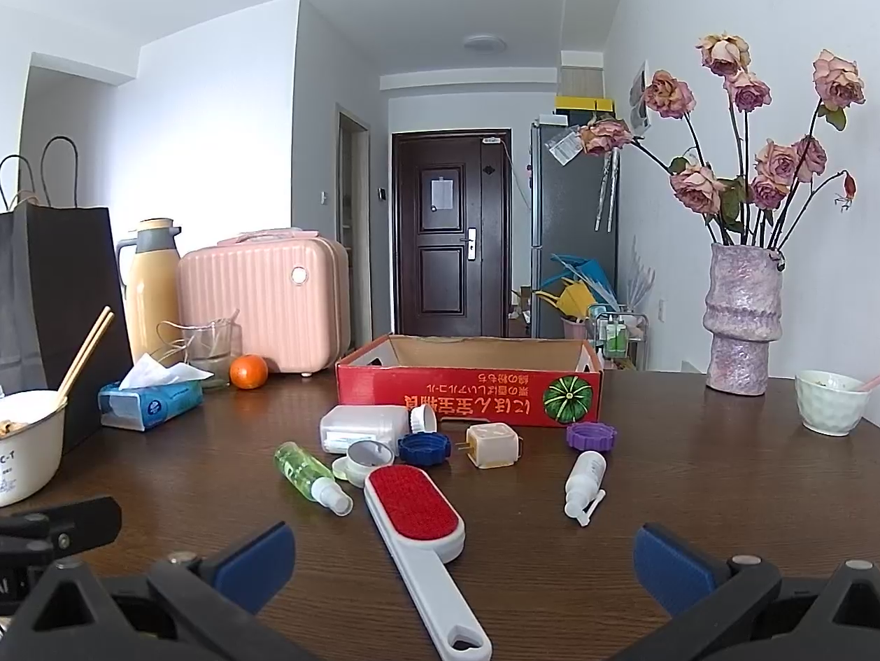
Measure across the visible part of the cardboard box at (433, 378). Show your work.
True span ≈ 32.3 cm
Edges: (337, 376), (600, 384)
Apparent span = √((600 − 337)² + (384 − 376)²) = 263 px
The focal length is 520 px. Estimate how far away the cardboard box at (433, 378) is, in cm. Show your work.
Distance from the camera = focal length × true span / apparent span = 520 × 32.3 / 263 = 63.9 cm
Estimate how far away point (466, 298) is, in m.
5.085
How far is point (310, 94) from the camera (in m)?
2.887
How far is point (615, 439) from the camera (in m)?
0.545
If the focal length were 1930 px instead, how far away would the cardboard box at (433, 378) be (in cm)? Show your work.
Distance from the camera = focal length × true span / apparent span = 1930 × 32.3 / 263 = 237.0 cm
